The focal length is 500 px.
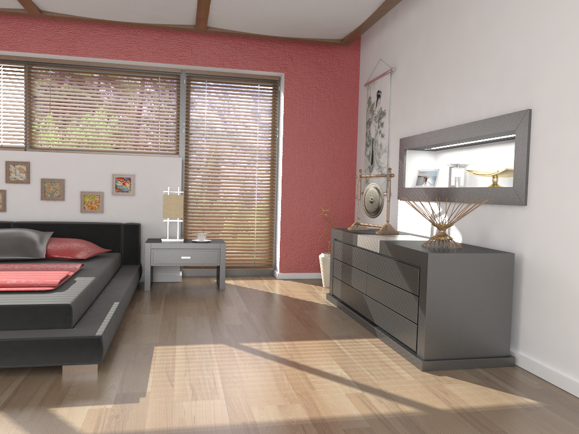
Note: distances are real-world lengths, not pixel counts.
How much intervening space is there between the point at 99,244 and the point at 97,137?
1.15 m

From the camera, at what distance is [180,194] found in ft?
15.8

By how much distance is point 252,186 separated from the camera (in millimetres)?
5249

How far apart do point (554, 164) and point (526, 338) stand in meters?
0.93

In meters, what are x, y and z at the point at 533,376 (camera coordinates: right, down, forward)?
(1.24, 0.81, 2.54)

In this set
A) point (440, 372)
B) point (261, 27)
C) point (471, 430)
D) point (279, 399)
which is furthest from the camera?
point (261, 27)

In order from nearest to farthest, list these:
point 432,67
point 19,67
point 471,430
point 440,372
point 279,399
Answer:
point 471,430
point 279,399
point 440,372
point 432,67
point 19,67

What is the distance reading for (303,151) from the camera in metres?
5.16

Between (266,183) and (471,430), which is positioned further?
(266,183)

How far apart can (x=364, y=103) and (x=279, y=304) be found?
2.30m

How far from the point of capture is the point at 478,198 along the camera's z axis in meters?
3.07

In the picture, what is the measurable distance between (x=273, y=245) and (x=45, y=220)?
7.29 feet

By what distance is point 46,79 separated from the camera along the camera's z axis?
4791 millimetres

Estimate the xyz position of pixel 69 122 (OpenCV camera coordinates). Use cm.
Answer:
(-213, -91, 484)

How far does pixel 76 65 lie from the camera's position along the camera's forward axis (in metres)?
4.85

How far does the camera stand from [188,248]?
14.5 feet

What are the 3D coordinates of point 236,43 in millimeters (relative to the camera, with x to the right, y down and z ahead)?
(-528, -1719, 4957)

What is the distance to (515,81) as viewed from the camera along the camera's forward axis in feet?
9.10

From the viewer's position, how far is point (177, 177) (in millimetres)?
4811

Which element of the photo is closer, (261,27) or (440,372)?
(440,372)

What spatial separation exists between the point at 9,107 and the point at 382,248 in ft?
12.5

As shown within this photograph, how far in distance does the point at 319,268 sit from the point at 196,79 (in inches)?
91.1

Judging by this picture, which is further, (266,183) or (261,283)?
(266,183)
